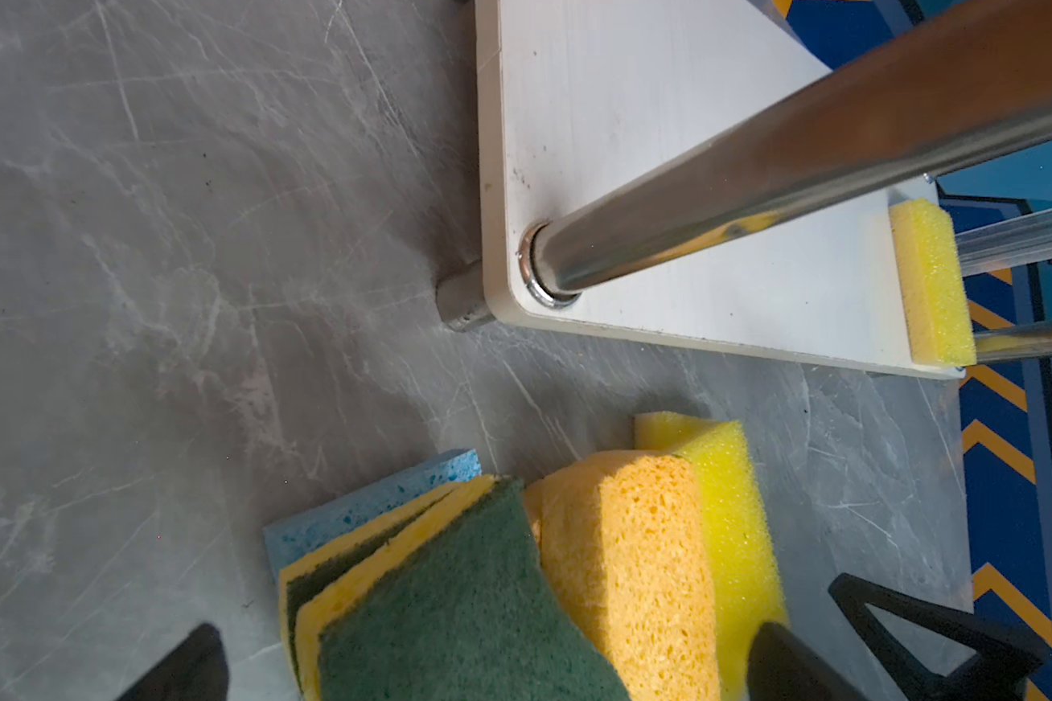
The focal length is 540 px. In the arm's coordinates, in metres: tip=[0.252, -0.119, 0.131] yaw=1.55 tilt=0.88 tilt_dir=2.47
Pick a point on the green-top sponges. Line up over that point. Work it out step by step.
Green-top sponges: at (472, 678)
Going straight down, the gripper lands at: (378, 611)
Offset right in the picture ≈ 0.025 m
Offset up in the picture ≈ -0.018 m
Picture right, in the arm's axes = (cos(yaw), sin(yaw)) = (cos(1.55), sin(1.55)) = (0.021, 1.000)
Picture up, in the arm's axes = (-sin(yaw), cos(yaw)) = (-1.000, 0.021)
Move = offset right * picture right + offset up * picture up = 0.025 * (0.021, 1.000) + (-0.018) * (-1.000, 0.021) = (0.019, 0.025) m
New position = tip + move = (0.252, -0.119) + (0.019, 0.025) = (0.271, -0.094) m
Length of the move = sqrt(0.019^2 + 0.025^2) = 0.031 m
Lined up to begin with (within 0.02 m)? 0.031 >= 0.02, so no
